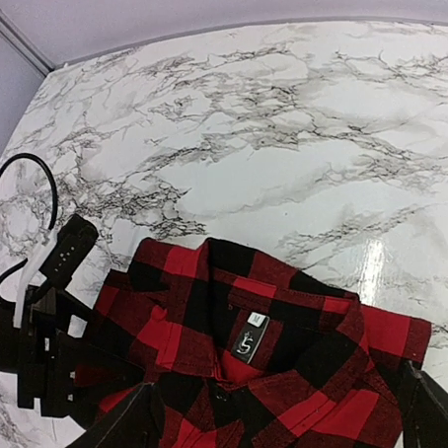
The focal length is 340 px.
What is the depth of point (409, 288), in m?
0.254
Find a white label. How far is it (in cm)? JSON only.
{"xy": [257, 319], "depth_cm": 24.2}
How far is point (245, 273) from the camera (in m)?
0.261
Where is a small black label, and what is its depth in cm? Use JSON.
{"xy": [249, 340], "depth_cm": 23.7}
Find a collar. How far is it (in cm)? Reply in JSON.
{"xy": [296, 398], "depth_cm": 20.8}
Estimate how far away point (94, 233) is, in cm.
22.6
